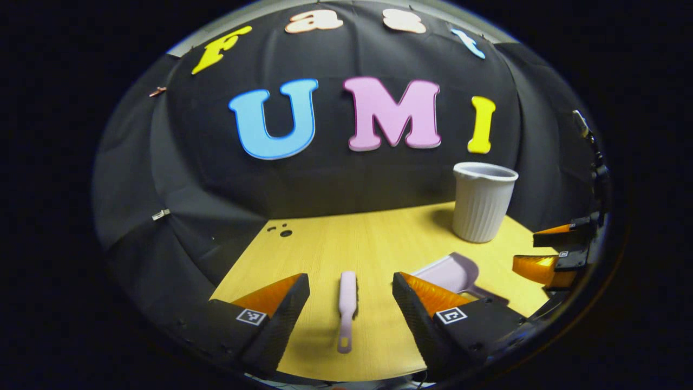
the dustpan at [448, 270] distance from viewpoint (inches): 13.6
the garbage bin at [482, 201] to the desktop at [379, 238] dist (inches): 13.7
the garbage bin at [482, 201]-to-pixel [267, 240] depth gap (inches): 9.0
